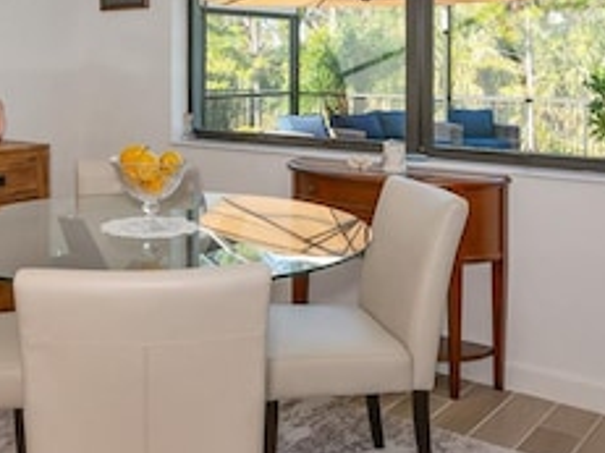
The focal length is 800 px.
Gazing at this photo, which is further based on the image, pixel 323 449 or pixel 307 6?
pixel 307 6

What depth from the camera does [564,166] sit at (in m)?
3.18

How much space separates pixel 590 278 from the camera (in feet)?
10.1

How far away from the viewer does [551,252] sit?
3135 millimetres

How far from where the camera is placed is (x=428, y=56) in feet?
11.2

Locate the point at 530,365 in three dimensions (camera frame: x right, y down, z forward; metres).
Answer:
(0.86, 0.50, 3.24)

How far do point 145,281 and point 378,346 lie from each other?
3.12 ft

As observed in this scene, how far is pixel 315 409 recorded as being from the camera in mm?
2996

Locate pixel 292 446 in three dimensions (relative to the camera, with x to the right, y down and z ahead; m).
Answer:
(-0.04, 0.69, 2.72)

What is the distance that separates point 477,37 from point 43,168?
2087 millimetres

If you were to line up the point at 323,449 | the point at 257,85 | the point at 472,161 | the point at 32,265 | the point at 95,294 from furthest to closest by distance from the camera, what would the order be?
1. the point at 257,85
2. the point at 472,161
3. the point at 323,449
4. the point at 32,265
5. the point at 95,294

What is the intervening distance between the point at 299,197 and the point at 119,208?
3.05ft

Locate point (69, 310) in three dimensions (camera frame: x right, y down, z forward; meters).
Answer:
(-0.42, 0.14, 1.45)

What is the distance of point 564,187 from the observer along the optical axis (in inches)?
121

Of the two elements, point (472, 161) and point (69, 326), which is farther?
point (472, 161)

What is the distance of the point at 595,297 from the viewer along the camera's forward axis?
3066 mm

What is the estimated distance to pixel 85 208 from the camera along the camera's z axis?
2641mm

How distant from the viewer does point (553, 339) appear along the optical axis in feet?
10.4

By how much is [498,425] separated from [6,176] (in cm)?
231

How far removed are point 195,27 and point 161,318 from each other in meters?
2.97

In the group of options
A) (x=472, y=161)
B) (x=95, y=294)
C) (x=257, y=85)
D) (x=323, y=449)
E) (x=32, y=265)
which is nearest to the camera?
(x=95, y=294)

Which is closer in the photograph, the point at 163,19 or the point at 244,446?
the point at 244,446

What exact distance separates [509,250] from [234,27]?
1813mm
